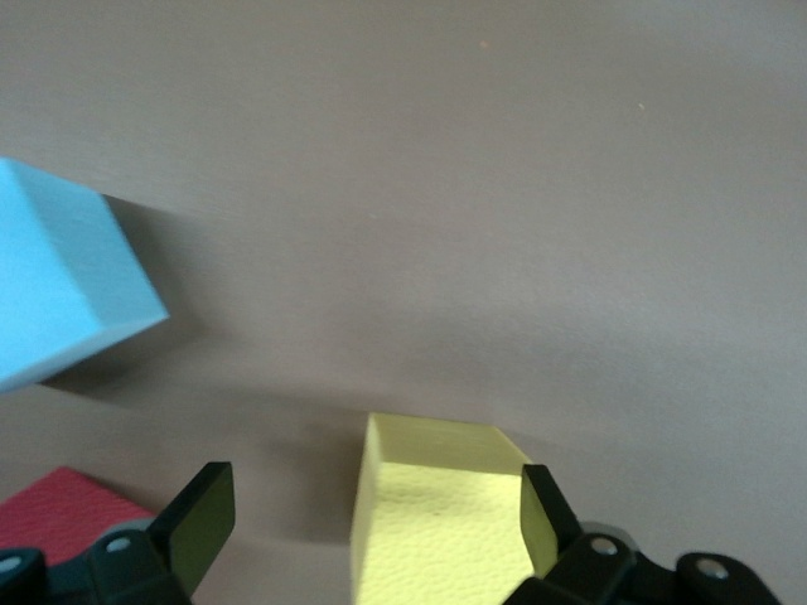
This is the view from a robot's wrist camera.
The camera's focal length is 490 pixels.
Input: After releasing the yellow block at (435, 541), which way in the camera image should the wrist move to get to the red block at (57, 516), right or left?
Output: left
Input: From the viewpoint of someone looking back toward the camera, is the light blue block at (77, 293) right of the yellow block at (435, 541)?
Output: yes
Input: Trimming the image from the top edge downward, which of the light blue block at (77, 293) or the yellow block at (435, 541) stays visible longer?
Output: the yellow block
